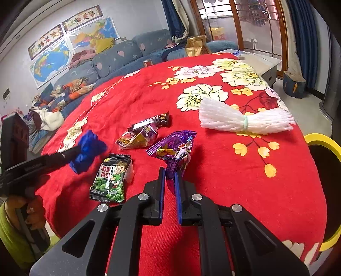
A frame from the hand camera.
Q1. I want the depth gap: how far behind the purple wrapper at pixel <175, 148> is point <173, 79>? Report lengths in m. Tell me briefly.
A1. Approximately 0.220m.

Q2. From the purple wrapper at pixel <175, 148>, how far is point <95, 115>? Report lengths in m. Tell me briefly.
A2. About 0.343m apart.

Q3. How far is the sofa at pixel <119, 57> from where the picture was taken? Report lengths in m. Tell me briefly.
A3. It's roughly 1.992m from the lens.

